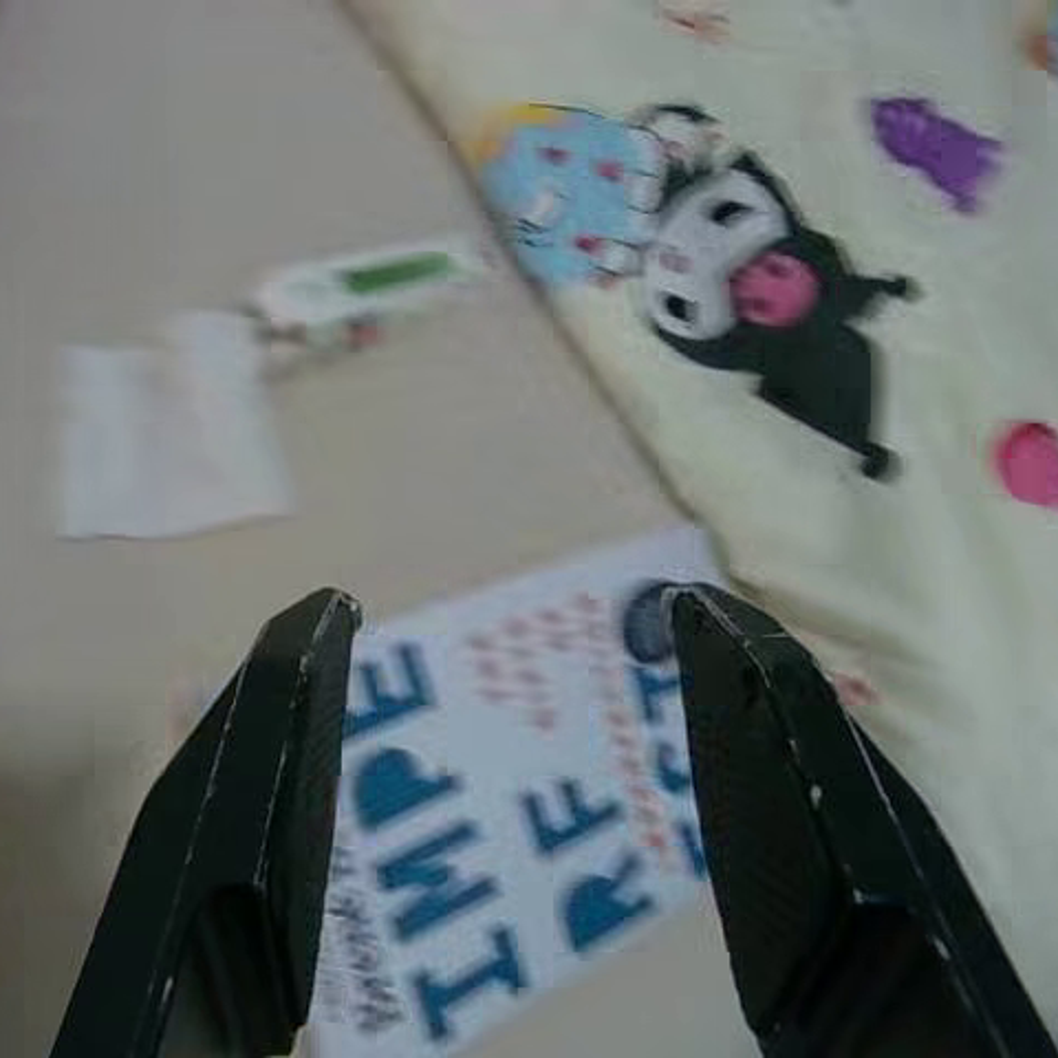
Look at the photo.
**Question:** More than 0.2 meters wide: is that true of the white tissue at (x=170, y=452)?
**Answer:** No

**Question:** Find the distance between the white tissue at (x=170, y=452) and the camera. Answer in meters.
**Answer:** 0.374 meters

